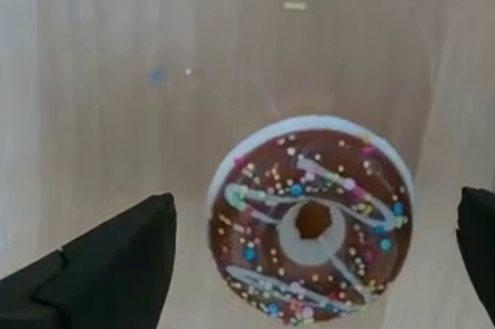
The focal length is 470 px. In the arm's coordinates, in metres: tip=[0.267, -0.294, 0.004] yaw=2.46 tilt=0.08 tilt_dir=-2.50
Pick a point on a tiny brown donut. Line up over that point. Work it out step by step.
Tiny brown donut: pixel (308, 221)
Spot straight below the gripper: (312, 201)
Gap right in the picture ≈ -0.002 m
Gap up in the picture ≈ -0.004 m
Picture right, in the arm's axes = (cos(yaw), sin(yaw)) = (cos(2.46), sin(2.46)) = (-0.777, 0.630)
Picture up, in the arm's axes = (-sin(yaw), cos(yaw)) = (-0.630, -0.777)
Move = gap right * picture right + gap up * picture up = -0.002 * (-0.777, 0.630) + (-0.004) * (-0.630, -0.777) = (0.004, 0.002) m
New position = tip + move = (0.267, -0.294) + (0.004, 0.002) = (0.271, -0.292) m
Length of the move = sqrt(0.004^2 + 0.002^2) = 0.004 m
Already lined up (within 0.02 m)? 0.004 < 0.02, so yes
